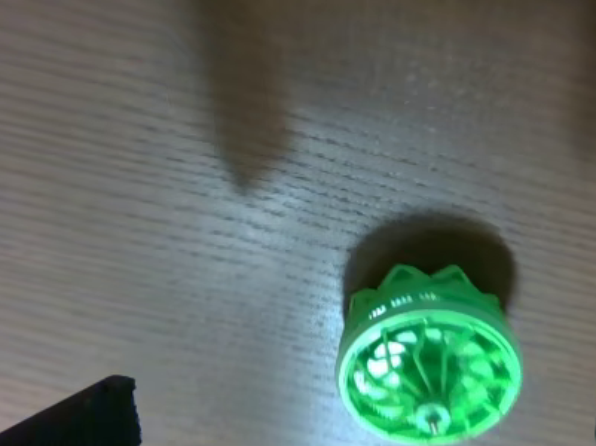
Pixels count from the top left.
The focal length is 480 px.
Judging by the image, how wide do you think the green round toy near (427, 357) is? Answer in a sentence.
It measures about 1.9 in.
